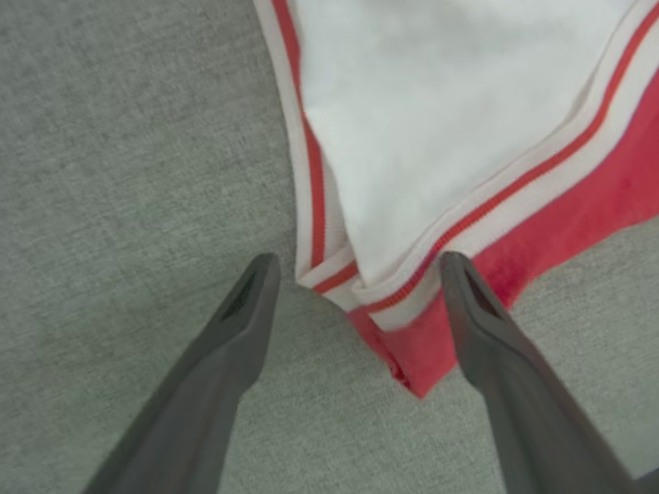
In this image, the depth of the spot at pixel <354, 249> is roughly 11.4 cm.
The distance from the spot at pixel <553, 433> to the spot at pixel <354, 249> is 6.6 cm.
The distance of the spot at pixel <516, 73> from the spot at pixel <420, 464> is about 13.7 cm.
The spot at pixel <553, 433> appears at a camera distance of 6.0 cm.
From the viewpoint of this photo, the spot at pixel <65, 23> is 9.7 cm away.
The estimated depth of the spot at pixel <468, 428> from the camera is 14.7 cm.
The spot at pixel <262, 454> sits 13.9 cm from the camera.
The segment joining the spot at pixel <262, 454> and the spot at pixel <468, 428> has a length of 7.4 cm.
